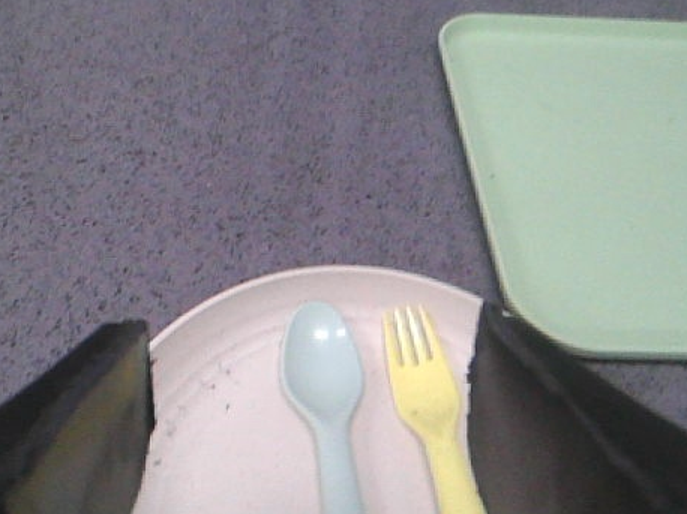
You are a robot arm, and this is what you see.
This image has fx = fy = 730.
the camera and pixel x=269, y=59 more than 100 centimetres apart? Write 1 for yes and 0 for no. 0
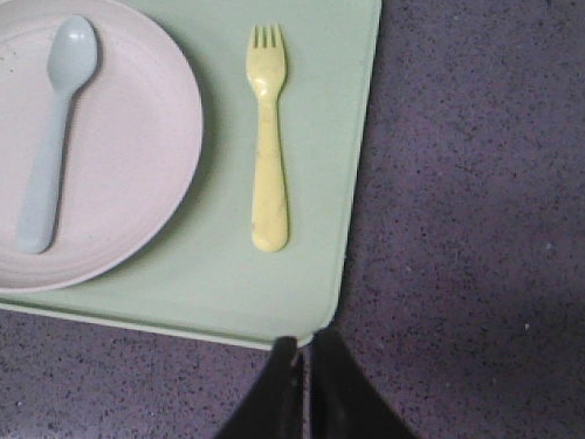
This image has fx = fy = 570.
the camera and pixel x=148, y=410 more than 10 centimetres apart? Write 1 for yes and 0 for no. 1
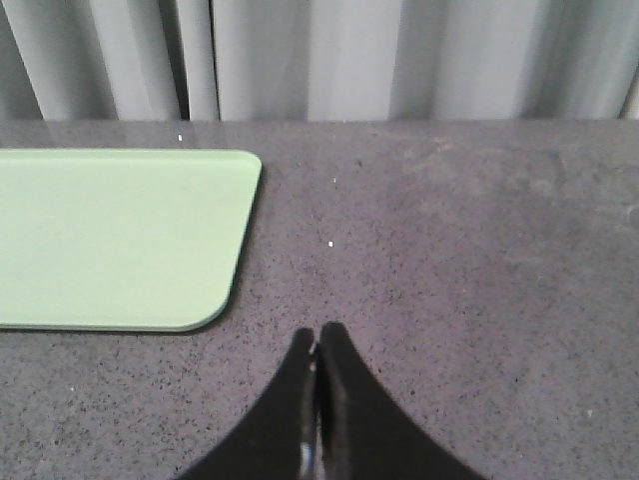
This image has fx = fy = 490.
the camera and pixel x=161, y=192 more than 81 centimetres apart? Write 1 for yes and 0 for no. 0
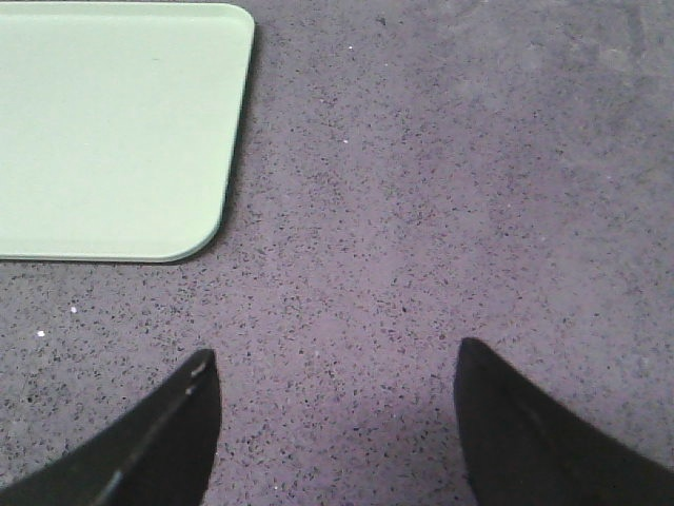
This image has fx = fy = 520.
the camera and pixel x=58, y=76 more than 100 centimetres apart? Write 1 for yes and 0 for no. 0
